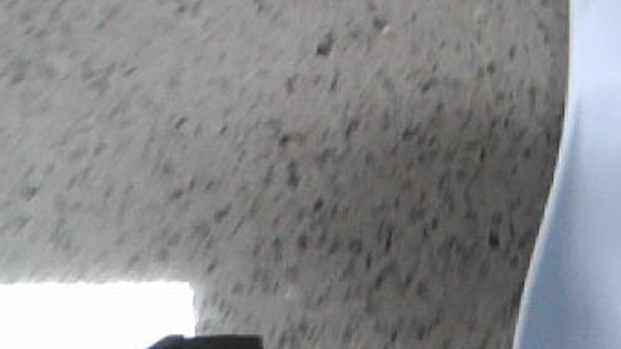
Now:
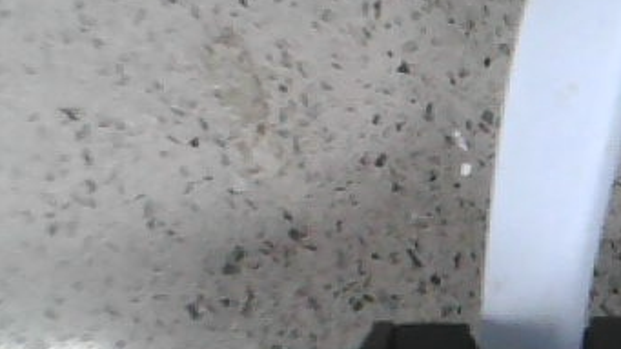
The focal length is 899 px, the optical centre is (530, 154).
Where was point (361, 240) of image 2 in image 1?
[432, 32]
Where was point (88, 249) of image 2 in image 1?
[209, 27]
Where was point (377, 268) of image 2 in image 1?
[444, 55]
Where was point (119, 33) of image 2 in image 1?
out of view
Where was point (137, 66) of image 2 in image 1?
out of view
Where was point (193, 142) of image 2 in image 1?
out of view
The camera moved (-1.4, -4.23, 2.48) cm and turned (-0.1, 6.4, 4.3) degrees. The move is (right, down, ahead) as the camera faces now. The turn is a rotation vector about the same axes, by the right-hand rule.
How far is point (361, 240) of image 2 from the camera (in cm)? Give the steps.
In image 1: (432, 32)
Lens distortion: small
Without the rotation = (432, 32) rotated by (0.1, -6.4, -4.3) degrees = (320, 40)
Parallax in y = 40 - 240 = -200 px
Pixels from centre = 40 - 154 = -114 px
Depth = (focal length * move down - pixels from centre * move ahead) / parallax = (899 * (-4.23) - (-114) * 2.48) / (-200) = (-3802.77 - (-282.72)) / (-200) = -3520.05 / (-200) = 17.6 cm
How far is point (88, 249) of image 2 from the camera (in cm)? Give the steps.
In image 1: (209, 27)
Lens distortion: small
Without the rotation = (209, 27) rotated by (0.1, -6.4, -4.3) degrees = (81, 49)
Parallax in y = 49 - 249 = -200 px
Pixels from centre = 49 - 154 = -105 px
Depth = (focal length * move down - pixels from centre * move ahead) / parallax = (899 * (-4.23) - (-105) * 2.48) / (-200) = (-3802.77 - (-260.4)) / (-200) = -3542.37 / (-200) = 17.7 cm
